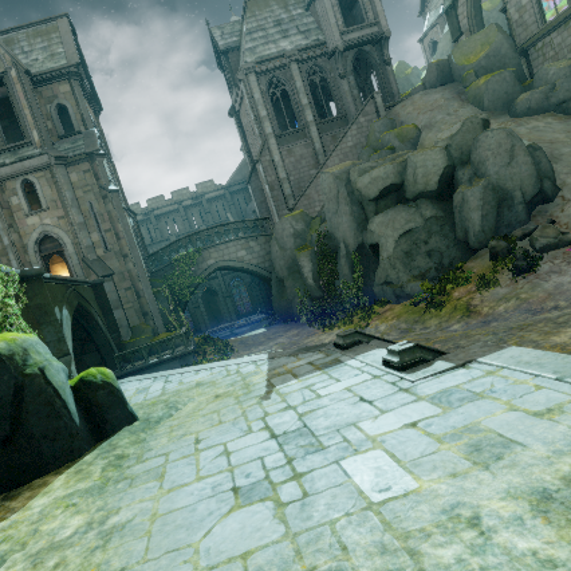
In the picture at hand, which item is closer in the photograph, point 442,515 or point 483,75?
point 442,515

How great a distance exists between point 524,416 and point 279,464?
9.71 feet

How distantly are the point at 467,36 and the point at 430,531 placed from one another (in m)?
37.9

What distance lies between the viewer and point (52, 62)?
25.8 m

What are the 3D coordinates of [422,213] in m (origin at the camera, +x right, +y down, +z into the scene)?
(6.30, -3.26, 21.34)

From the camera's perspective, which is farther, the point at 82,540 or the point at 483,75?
the point at 483,75

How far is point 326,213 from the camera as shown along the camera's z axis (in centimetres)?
2615

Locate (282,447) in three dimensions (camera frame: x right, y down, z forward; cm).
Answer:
(-7, 236, 609)

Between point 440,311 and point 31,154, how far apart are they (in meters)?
22.9

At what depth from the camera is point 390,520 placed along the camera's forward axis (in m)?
3.85

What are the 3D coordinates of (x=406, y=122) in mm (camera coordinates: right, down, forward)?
(7751, -10568, 30273)

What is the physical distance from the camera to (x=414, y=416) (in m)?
5.91

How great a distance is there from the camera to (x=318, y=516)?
4.17 meters

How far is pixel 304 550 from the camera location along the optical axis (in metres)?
3.73

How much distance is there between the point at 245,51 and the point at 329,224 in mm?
16939

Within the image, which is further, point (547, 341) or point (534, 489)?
point (547, 341)

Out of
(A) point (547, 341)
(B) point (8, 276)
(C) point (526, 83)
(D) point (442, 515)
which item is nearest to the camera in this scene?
(D) point (442, 515)

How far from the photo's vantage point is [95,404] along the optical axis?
29.1 feet

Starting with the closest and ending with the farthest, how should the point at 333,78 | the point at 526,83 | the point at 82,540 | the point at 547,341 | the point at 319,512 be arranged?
the point at 319,512
the point at 82,540
the point at 547,341
the point at 526,83
the point at 333,78

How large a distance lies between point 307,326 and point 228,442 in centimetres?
1929

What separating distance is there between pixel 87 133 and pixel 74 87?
3.11 meters

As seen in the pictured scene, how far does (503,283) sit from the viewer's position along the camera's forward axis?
1713cm

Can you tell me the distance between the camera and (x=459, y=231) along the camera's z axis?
2053 cm
